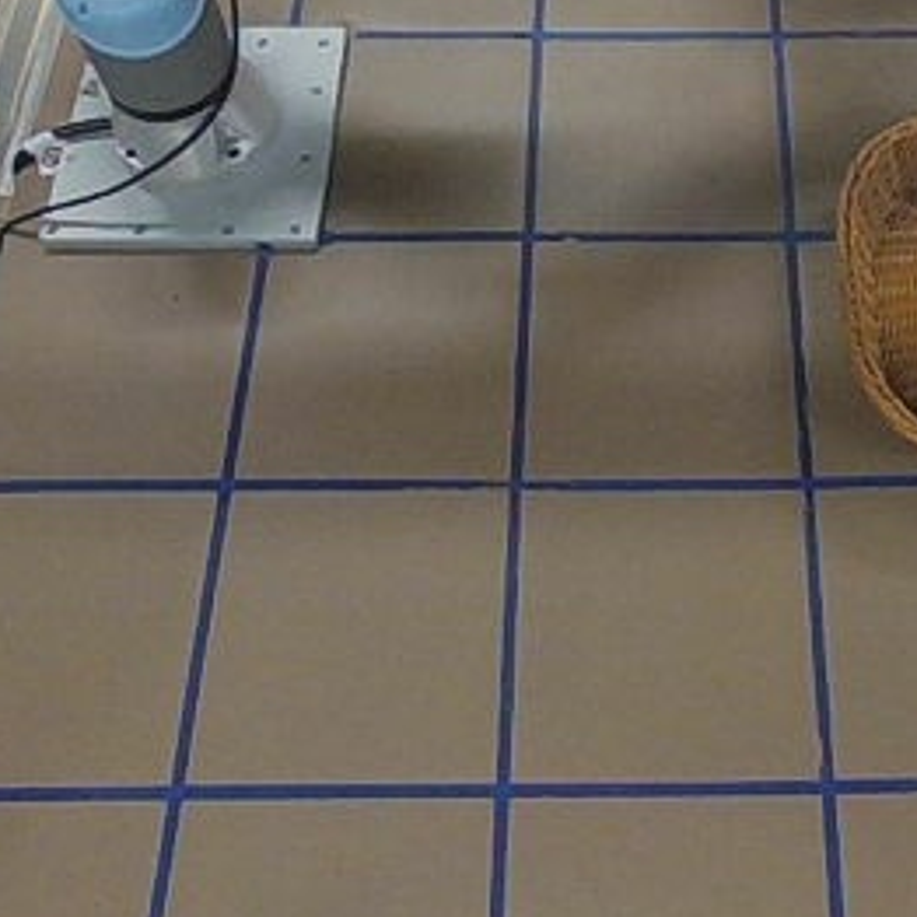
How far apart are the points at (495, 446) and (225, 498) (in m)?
0.223
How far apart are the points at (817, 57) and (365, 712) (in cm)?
73.7
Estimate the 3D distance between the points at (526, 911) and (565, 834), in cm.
5.6
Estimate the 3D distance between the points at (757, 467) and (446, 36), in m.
0.551
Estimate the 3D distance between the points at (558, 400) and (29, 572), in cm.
44.1
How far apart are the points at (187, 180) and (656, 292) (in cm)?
44.1
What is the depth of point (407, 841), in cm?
92.7
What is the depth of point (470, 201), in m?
1.200
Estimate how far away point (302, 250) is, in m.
1.179
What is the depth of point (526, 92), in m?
1.264
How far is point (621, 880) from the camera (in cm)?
91.5
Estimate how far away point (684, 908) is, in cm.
90.6
